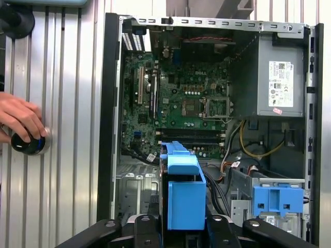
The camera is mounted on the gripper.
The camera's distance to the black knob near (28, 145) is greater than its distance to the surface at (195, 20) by 11.3 centimetres.
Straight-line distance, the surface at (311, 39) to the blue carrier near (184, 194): 37.6 centimetres.
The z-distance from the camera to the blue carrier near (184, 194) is 11.0 centimetres.
